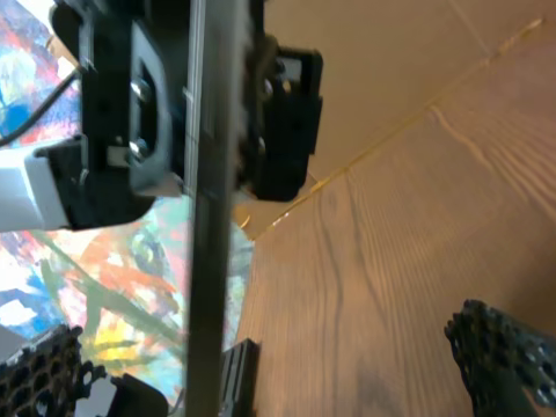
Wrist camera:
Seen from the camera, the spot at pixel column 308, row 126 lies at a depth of 165 millimeters.
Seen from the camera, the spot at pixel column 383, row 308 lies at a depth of 424 millimeters.
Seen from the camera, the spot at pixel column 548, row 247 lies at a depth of 336 millimeters.
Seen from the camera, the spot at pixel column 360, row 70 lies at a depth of 685 millimeters.
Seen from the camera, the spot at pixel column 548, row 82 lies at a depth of 496 millimeters.
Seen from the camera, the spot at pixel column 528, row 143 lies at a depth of 445 millimeters.
